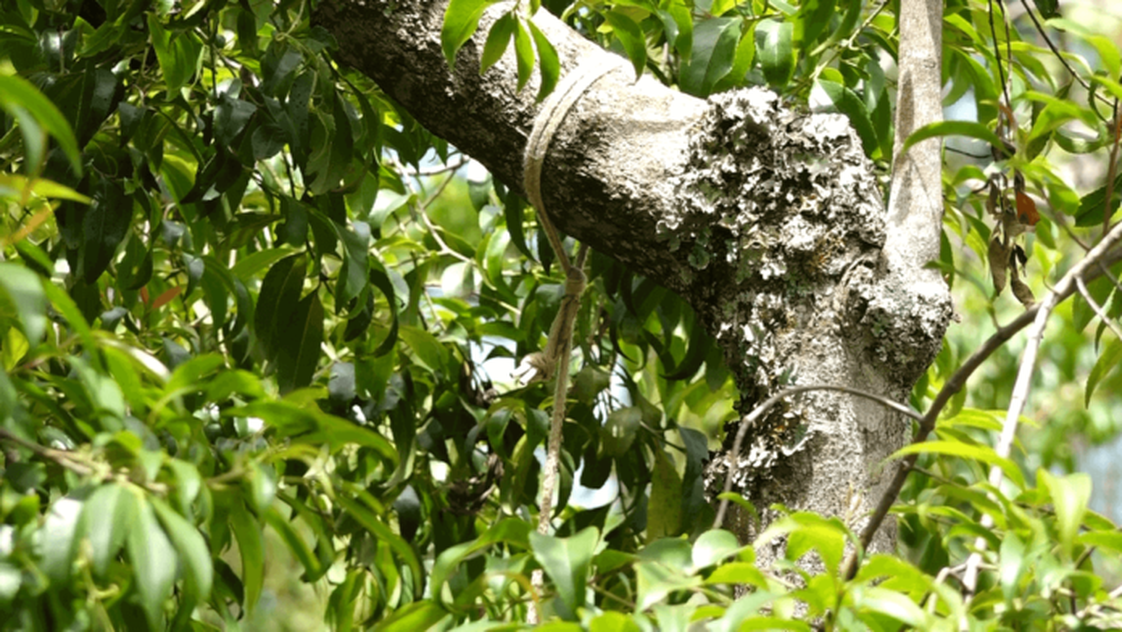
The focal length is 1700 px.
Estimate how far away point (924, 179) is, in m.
1.517
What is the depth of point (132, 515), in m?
1.012
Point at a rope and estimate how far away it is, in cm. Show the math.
Position in the image: (571, 273)
Edge pixels: (537, 621), (581, 65)
Size in the image = √((581 - 537)² + (621 - 65)²) = 558 px
Actual size ≈ 51.1 cm
Depth = focal length × actual size / size in the image = 1700 × 51.1 / 558 = 155.7 cm
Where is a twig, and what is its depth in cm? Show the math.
Position in the image: (774, 402)
Edge pixels: (729, 463), (880, 395)
Size in the image = √((880 - 729)² + (463 - 395)²) = 166 px
Actual size ≈ 12.8 cm
Depth = focal length × actual size / size in the image = 1700 × 12.8 / 166 = 131.1 cm
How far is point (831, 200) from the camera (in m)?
1.497
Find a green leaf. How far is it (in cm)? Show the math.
Position in the image: (964, 453)
Edge pixels: (897, 450), (1019, 468)
Size in the image = √((1019 - 897)² + (468 - 450)²) = 123 px
Actual size ≈ 8.3 cm
Depth = focal length × actual size / size in the image = 1700 × 8.3 / 123 = 114.7 cm
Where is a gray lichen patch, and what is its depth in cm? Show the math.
Position in the image: (772, 244)
Edge pixels: (766, 476), (776, 95)
Size in the image = √((776 - 766)² + (476 - 95)²) = 381 px
Actual size ≈ 33.8 cm
Depth = focal length × actual size / size in the image = 1700 × 33.8 / 381 = 150.8 cm
